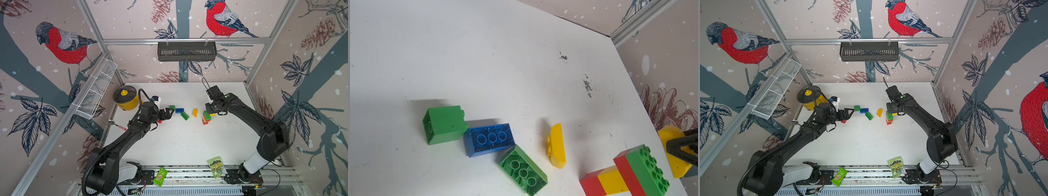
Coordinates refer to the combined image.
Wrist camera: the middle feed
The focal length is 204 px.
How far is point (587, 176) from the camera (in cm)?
36.0
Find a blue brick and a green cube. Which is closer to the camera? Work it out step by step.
Blue brick: pixel (489, 139), depth ≈ 27.9 cm
Green cube: pixel (444, 126), depth ≈ 23.0 cm
Compare the depths: 23.0 < 27.9
Answer: green cube
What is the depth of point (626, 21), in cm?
73.9
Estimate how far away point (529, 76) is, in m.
0.402
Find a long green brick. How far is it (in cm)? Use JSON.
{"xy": [522, 170], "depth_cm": 28.0}
